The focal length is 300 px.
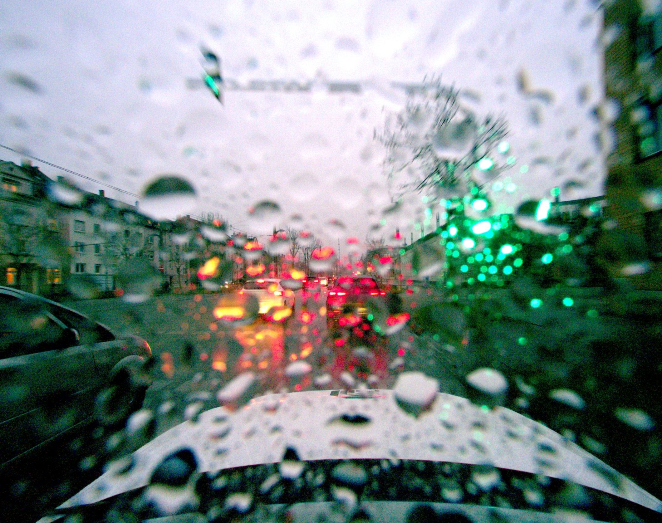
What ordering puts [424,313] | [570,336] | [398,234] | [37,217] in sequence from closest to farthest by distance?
1. [570,336]
2. [424,313]
3. [398,234]
4. [37,217]

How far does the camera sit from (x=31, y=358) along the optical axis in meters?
2.31

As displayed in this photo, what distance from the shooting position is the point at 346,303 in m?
8.24

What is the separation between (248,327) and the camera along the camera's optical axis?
10466mm

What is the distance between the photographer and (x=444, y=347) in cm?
613

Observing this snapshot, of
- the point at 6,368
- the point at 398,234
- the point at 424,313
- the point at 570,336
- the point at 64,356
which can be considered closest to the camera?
the point at 6,368

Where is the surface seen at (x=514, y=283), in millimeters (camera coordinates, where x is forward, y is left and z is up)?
(27782, -17655, -2109)

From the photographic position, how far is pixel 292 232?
138 feet

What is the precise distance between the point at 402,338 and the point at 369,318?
103 centimetres

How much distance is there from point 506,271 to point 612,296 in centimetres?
1857

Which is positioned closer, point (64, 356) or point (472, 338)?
point (64, 356)

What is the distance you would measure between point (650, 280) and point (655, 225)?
1790 mm

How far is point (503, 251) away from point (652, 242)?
19.8m

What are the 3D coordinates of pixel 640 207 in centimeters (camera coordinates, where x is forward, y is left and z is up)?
(951, -1036, 181)

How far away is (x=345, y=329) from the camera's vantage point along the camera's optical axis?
8139 mm

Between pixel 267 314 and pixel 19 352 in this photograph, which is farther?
pixel 267 314

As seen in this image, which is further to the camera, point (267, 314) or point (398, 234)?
point (398, 234)

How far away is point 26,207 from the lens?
39.3 m

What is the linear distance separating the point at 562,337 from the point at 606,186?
8.59 m

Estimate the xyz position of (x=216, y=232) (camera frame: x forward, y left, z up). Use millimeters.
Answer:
(43037, 15583, 3899)

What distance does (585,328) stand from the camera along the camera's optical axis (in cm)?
639

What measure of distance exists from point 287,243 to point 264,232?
6.97m

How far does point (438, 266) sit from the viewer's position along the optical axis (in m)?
34.6
